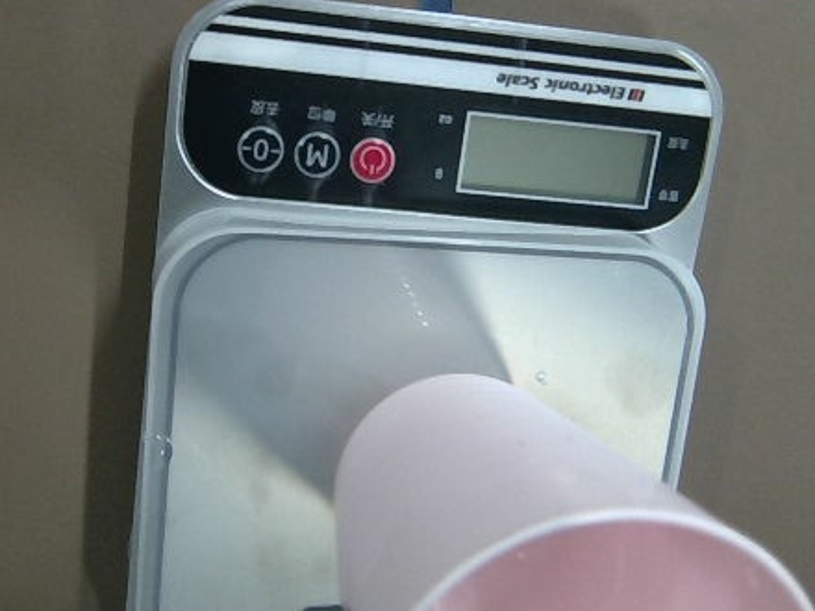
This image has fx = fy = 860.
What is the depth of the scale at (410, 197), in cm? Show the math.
Physical size ≈ 14.2 cm
Edges: (153, 311), (698, 356)
Apparent size = √((698 − 153)² + (356 − 311)²) = 547 px
Depth = focal length × physical size / apparent size = 860 × 14.2 / 547 = 22.3 cm
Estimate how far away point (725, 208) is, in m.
0.258
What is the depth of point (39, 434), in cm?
24.4
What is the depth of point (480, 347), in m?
0.220
